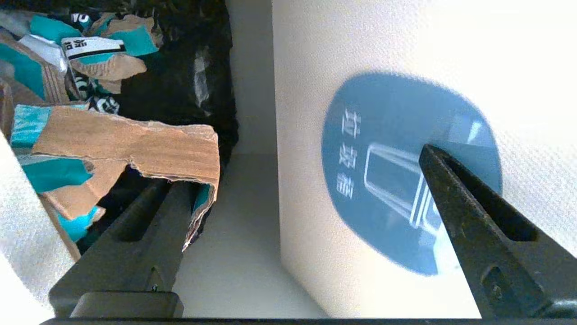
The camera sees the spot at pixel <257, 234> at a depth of 0.39 metres.
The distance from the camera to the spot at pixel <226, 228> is 0.40 metres.
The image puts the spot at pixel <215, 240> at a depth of 0.39 metres.
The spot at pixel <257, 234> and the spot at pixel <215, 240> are 0.06 metres apart.
